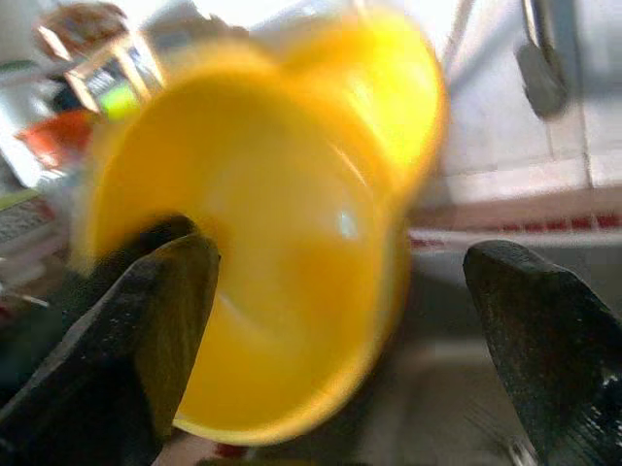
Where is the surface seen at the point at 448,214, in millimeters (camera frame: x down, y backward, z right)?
(-16, -447, 159)

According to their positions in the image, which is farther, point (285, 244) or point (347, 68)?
point (285, 244)

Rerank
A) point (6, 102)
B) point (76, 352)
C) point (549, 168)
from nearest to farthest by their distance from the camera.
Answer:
1. point (76, 352)
2. point (549, 168)
3. point (6, 102)

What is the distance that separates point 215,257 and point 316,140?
48 millimetres

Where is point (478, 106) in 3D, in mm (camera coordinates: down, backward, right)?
(-126, -400, 173)

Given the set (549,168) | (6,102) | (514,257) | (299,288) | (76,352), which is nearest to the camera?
(76,352)

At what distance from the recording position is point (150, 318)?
2.54 inches

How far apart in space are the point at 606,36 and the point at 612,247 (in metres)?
0.179

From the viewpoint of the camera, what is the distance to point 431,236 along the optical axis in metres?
0.417

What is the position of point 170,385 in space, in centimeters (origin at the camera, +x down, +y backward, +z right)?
(2.9, -7.2, -2.6)

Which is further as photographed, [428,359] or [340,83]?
[428,359]

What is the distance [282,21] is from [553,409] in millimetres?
484

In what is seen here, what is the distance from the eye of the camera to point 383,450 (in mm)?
375

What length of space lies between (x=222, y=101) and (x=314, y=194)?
4.2 centimetres

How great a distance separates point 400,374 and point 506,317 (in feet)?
1.269

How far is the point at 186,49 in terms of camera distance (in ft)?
1.192

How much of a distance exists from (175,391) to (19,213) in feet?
1.388

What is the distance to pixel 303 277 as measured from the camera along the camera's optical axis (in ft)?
0.458

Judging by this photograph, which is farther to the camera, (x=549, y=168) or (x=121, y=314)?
(x=549, y=168)

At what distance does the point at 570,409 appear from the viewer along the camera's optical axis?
62mm

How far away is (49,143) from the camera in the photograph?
36.5 cm

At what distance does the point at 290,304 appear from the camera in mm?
140

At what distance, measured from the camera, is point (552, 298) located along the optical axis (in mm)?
68
